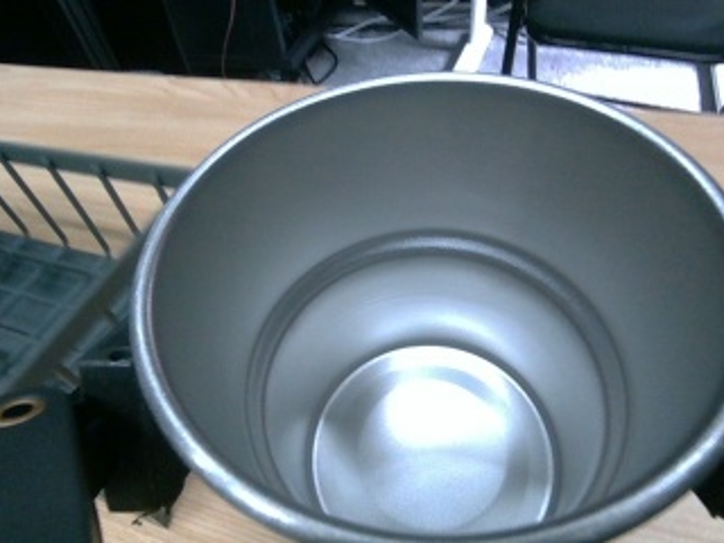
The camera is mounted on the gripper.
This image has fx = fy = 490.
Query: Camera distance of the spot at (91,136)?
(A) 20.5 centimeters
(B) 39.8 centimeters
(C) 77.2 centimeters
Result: B
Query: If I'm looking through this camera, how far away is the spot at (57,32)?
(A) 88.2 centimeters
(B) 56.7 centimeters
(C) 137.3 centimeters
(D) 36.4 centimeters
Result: C
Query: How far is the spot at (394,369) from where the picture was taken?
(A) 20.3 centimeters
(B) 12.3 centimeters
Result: B
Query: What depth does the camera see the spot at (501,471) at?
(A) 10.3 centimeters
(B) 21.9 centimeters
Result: A
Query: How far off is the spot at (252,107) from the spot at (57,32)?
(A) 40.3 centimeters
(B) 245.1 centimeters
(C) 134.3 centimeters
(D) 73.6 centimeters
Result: C
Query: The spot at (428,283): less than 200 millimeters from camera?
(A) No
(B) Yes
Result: B
